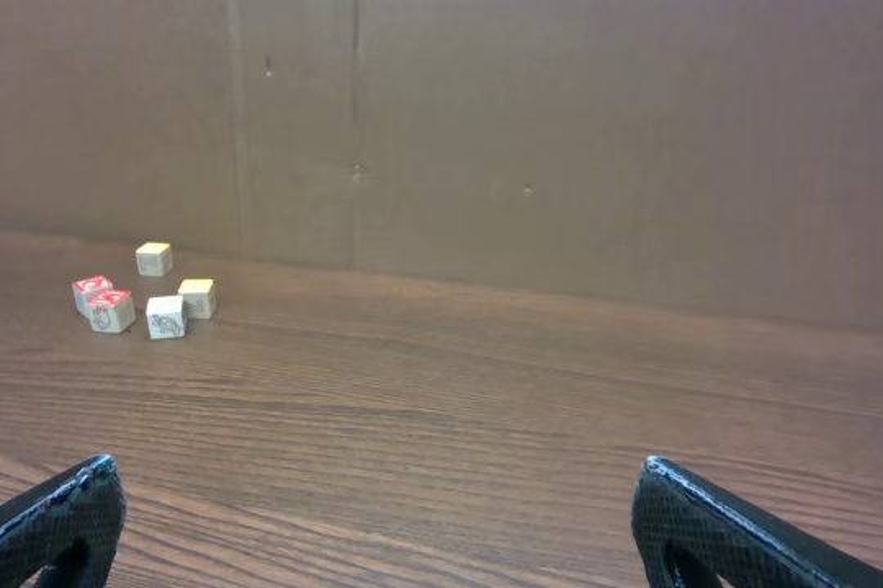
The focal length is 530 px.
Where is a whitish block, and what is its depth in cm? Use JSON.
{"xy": [112, 311], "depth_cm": 48.8}
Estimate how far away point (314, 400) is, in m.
0.416
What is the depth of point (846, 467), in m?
0.365
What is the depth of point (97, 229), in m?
0.736
